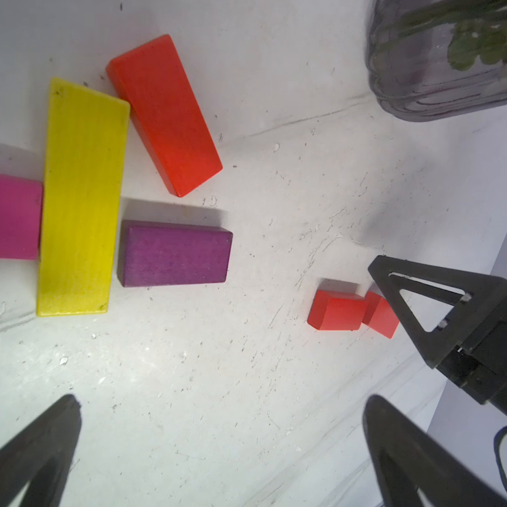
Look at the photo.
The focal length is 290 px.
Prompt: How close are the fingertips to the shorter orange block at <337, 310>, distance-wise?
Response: My estimate: 6.7 in.

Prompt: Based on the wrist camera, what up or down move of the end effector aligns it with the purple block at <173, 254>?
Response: It's 0.8 in up.

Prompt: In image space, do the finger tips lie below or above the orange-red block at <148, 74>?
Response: In the camera image, the finger tips are below the orange-red block at <148, 74>.

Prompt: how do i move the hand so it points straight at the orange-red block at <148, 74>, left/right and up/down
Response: 1.3 in to the left and 3.8 in up should do it.

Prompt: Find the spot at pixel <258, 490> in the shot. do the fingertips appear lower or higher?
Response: The fingertips are higher in the shot.

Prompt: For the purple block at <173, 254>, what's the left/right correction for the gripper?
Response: 1.0 in to the left, roughly.

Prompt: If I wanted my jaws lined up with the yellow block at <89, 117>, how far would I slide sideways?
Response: Roughly 2.1 in to the left.

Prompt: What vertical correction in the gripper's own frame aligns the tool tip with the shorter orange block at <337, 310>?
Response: The gripper's vertical error to the shorter orange block at <337, 310>, expressed in its own frame, is 2.4 in down.

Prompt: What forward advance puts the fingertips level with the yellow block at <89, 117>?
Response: Roughly 2.3 in ahead of the tips.

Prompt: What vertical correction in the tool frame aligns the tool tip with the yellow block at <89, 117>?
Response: The yellow block at <89, 117> is 3.2 in up.

